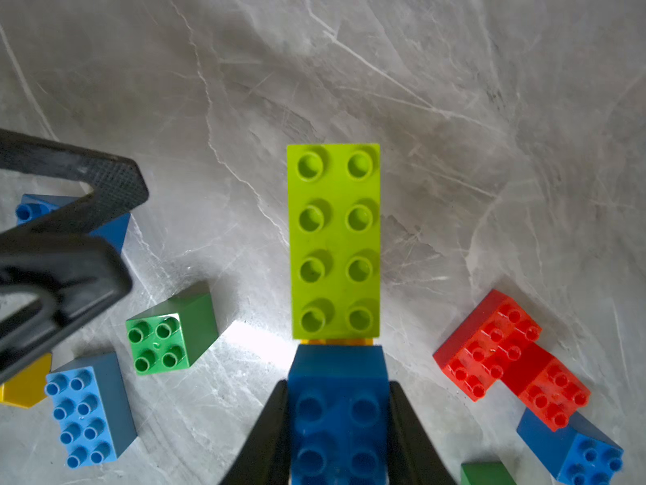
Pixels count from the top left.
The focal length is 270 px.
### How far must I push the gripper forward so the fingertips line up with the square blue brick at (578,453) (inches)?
1.3 inches

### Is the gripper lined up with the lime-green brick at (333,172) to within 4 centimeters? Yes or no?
no

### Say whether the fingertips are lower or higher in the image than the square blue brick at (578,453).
higher

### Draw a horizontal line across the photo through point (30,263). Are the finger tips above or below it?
below

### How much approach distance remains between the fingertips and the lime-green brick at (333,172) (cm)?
2.9 centimeters

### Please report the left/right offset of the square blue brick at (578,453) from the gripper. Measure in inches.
5.7 inches to the right

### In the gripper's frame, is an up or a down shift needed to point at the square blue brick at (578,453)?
down

